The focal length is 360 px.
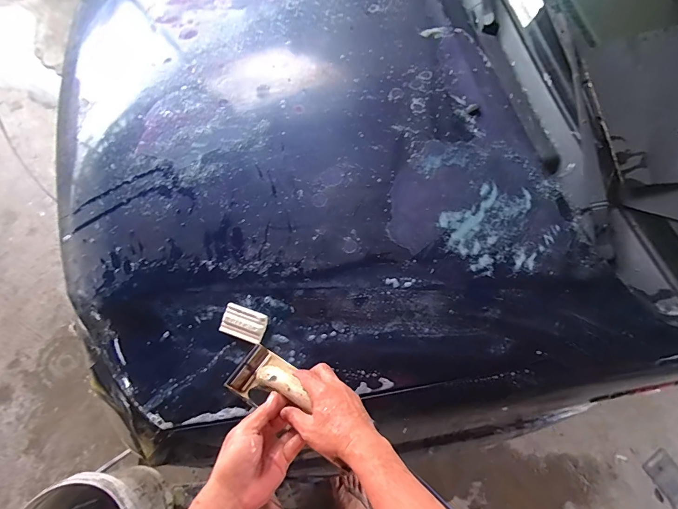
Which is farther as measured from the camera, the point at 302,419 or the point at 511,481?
the point at 511,481

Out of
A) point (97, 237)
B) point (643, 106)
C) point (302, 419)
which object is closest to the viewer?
point (302, 419)

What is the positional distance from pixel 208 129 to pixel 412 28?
50.6 centimetres

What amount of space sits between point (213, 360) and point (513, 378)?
1.710ft

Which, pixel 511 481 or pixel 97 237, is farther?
pixel 511 481

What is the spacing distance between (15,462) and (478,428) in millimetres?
2157

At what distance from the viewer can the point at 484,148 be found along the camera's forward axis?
690 millimetres

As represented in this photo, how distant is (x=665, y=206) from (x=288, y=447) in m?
0.733

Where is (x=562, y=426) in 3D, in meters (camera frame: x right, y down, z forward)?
(1.124, 0.867, 1.815)

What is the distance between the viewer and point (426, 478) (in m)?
1.685

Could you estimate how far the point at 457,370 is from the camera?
602 millimetres

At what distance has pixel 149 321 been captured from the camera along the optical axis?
2.316 feet

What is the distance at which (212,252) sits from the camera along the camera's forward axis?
0.702m

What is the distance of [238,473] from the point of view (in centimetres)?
42.9

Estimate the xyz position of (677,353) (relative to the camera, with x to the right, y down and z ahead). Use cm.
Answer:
(57.2, 16.8, 60.9)

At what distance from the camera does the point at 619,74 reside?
678 millimetres

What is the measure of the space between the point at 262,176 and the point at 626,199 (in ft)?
2.202

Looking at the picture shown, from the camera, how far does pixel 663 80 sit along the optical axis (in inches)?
25.53

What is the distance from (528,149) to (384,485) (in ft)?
2.051

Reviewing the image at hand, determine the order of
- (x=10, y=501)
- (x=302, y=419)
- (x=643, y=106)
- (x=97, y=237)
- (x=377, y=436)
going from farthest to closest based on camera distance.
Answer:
(x=10, y=501) > (x=97, y=237) > (x=643, y=106) > (x=302, y=419) > (x=377, y=436)

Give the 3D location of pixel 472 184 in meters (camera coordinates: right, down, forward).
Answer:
(0.250, -0.130, 0.673)

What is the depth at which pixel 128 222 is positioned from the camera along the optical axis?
745 mm

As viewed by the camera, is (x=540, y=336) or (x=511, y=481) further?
(x=511, y=481)
